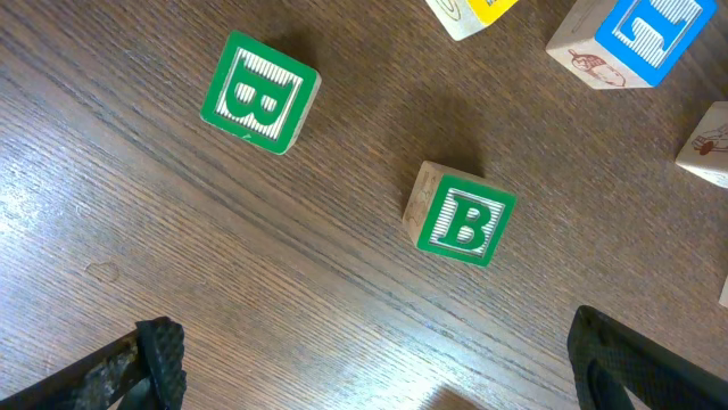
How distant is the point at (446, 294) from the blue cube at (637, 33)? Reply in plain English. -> It's about 13 centimetres.
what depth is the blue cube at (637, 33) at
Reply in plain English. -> It's about 12 centimetres away.
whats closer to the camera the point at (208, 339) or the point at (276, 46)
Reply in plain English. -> The point at (276, 46) is closer to the camera.
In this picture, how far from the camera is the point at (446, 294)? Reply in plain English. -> Estimated at 18 centimetres.
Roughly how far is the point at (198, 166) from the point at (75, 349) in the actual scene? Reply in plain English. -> About 11 centimetres.
